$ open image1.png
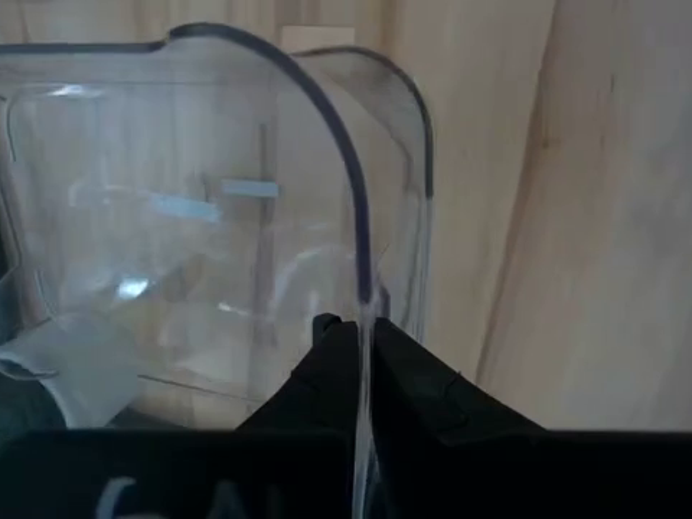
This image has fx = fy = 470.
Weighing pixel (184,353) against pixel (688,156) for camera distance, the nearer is pixel (688,156).
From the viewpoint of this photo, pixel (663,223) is 23.0 cm away.
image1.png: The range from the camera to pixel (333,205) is 27.4 cm.
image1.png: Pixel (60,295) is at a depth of 35.6 cm.
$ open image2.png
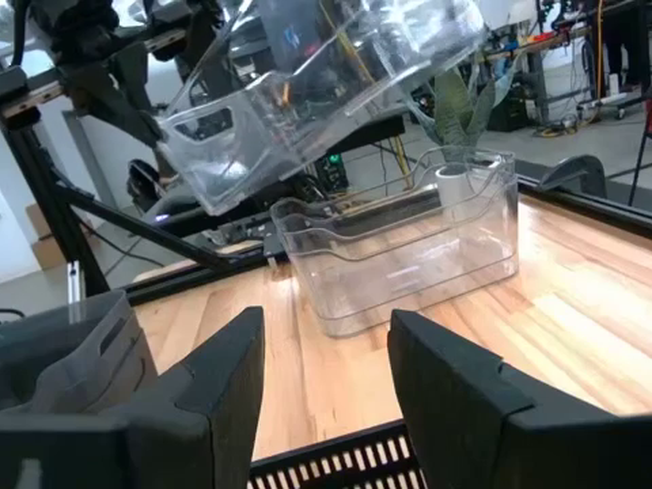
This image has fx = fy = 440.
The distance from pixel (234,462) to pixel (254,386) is 1.8 cm.
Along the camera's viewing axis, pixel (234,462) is 7.1 cm out.
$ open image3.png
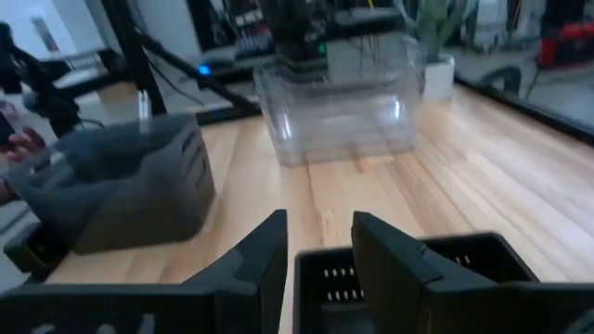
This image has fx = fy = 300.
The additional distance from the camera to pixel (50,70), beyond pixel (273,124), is 18.9 cm.
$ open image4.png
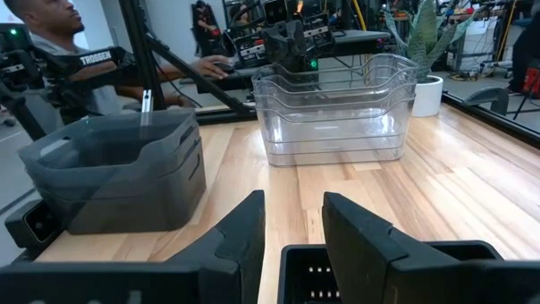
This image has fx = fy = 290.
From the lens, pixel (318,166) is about 48.8 cm away.
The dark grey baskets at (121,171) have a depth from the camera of 33.1 cm.
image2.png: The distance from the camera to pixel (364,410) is 36.0 cm.
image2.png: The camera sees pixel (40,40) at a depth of 35.1 cm.
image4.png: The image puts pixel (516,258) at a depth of 27.6 cm.
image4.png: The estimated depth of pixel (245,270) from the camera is 6.4 cm.
